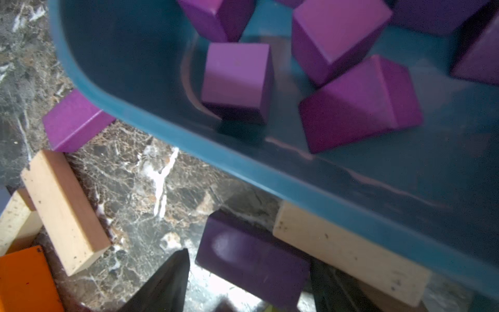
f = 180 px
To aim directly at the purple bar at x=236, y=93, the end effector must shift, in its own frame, up.
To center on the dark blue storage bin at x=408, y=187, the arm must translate right.
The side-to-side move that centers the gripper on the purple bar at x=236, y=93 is 0.006 meters left.
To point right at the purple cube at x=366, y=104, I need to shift 0.049 meters right and 0.074 meters up.
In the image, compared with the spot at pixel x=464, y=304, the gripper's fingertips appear higher.
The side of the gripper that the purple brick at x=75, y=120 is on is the left.
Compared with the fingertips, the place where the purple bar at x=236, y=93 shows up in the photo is higher.
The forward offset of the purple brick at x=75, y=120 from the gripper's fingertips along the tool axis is 0.064 meters.
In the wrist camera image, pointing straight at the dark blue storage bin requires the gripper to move up.
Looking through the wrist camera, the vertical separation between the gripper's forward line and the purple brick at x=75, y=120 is 0.055 meters up.
